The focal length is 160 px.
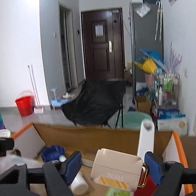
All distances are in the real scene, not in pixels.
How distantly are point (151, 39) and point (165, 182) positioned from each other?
2800 millimetres

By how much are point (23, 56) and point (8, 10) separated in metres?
1.008

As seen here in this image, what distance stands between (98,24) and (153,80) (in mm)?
2776

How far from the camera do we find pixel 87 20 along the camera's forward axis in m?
4.166

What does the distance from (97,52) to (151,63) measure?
244.6cm

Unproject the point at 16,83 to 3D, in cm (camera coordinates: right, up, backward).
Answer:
(-152.6, 29.8, -270.5)

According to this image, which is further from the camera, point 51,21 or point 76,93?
point 76,93

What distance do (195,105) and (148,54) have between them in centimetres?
122.5

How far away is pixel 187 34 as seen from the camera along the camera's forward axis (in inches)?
51.28

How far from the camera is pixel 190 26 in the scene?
1209mm

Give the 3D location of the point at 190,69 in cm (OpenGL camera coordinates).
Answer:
(85.8, 28.9, -130.8)

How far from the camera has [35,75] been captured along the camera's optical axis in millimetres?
2583

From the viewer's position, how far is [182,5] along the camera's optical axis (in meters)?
1.307

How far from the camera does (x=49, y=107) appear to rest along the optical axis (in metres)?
2.746

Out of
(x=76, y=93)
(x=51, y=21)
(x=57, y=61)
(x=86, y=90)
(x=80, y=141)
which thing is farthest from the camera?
(x=76, y=93)

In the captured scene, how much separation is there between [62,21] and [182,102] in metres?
3.047

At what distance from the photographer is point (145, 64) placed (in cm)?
233.6

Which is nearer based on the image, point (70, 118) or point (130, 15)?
point (70, 118)

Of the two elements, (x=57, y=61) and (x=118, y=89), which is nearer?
(x=118, y=89)

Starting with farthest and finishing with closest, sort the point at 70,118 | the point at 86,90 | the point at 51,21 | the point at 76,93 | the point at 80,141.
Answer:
the point at 76,93, the point at 51,21, the point at 86,90, the point at 70,118, the point at 80,141

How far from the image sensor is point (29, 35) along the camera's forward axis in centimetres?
236.1

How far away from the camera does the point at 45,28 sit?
2.513m

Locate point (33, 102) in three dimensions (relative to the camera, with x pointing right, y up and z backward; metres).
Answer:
(-1.185, -0.046, -2.736)
